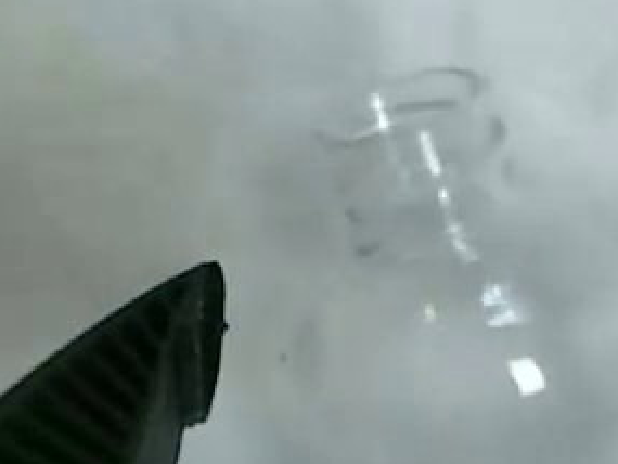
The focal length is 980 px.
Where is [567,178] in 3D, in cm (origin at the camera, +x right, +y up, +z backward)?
(3.4, 0.7, -12.7)

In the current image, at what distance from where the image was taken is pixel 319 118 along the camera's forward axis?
12.4 cm

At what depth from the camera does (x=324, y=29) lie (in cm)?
11.9

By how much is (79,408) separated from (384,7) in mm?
59

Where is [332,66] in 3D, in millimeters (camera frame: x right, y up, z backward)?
(3, 21, -121)

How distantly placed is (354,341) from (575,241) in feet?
0.110

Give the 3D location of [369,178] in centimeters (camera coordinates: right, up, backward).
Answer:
(0.8, 0.7, -12.8)

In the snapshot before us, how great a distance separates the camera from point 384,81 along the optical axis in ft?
0.400

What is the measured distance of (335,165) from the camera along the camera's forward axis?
0.127 m

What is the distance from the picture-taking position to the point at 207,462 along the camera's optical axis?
0.148 metres

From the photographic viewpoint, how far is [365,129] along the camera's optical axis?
125mm

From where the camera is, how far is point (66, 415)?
0.105 metres

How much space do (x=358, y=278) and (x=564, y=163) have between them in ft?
0.103

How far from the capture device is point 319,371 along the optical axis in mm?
142

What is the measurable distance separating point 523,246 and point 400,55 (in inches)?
1.24

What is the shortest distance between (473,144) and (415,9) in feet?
0.063

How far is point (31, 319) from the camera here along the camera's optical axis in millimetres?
138
